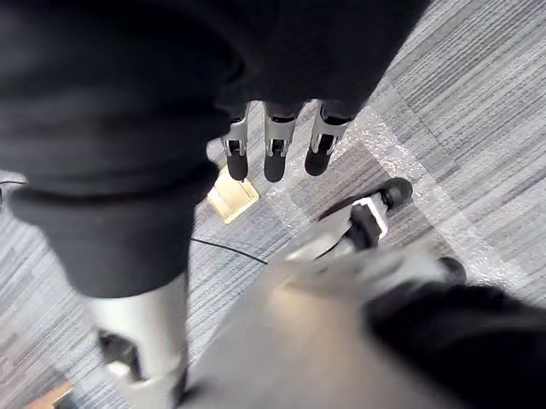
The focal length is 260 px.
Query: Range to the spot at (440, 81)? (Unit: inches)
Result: 19.7 inches
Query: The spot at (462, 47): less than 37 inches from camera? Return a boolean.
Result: true
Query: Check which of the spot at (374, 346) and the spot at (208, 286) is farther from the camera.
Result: the spot at (208, 286)
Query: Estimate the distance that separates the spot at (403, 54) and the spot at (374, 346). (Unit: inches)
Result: 24.0 inches
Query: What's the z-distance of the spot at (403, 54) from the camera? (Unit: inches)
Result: 20.1 inches
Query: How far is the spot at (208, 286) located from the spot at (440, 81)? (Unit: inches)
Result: 26.2 inches
